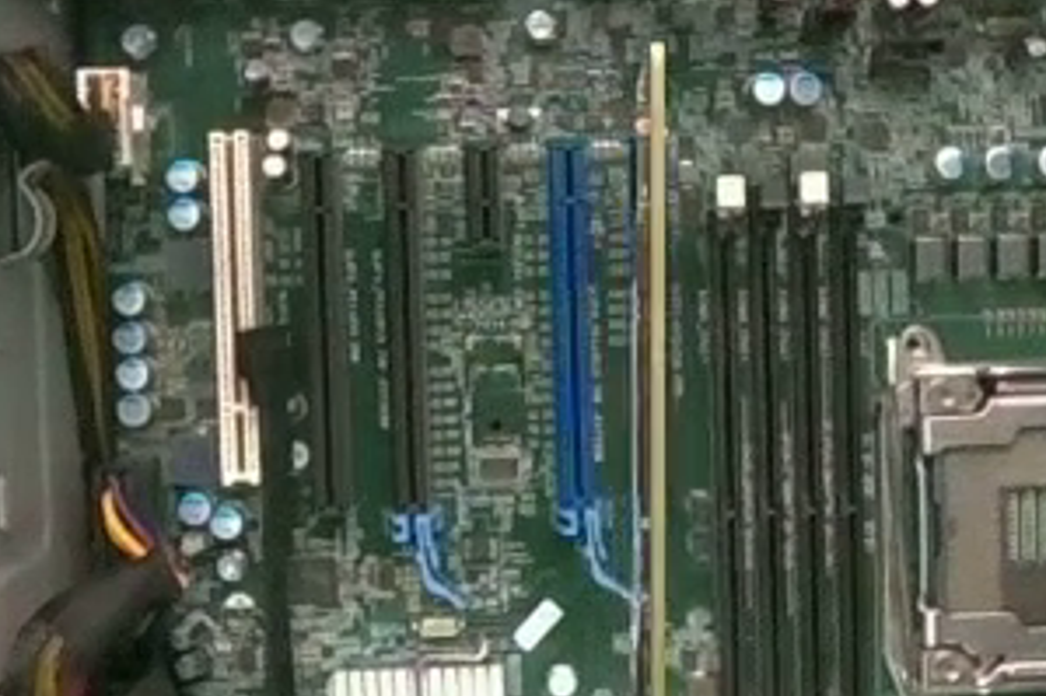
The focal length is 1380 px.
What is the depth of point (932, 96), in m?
0.348
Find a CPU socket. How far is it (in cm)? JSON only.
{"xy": [1030, 477], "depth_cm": 34.9}
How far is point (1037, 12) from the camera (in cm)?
34.9
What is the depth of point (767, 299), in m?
0.347
